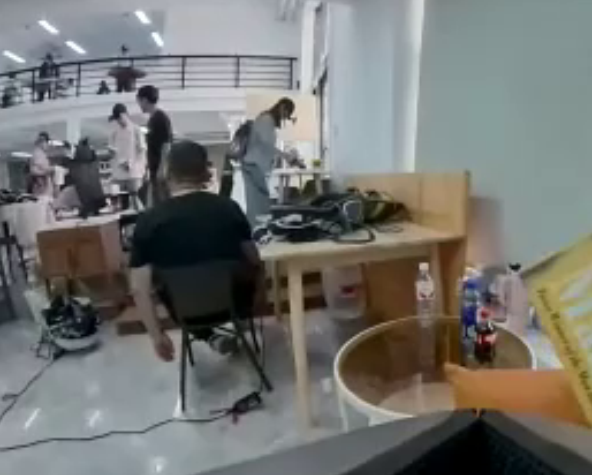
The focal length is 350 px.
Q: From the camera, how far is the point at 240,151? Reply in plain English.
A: The point at 240,151 appears at a camera distance of 326.4 cm.
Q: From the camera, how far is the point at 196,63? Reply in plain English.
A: The point at 196,63 appears at a camera distance of 521.6 cm.
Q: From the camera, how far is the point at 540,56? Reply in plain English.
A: The point at 540,56 appears at a camera distance of 97.8 cm.
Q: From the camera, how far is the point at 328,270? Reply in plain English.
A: The point at 328,270 appears at a camera distance of 237.0 cm.
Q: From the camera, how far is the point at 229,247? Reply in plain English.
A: The point at 229,247 appears at a camera distance of 159.4 cm.
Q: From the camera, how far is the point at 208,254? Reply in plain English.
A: The point at 208,254 appears at a camera distance of 155.4 cm.
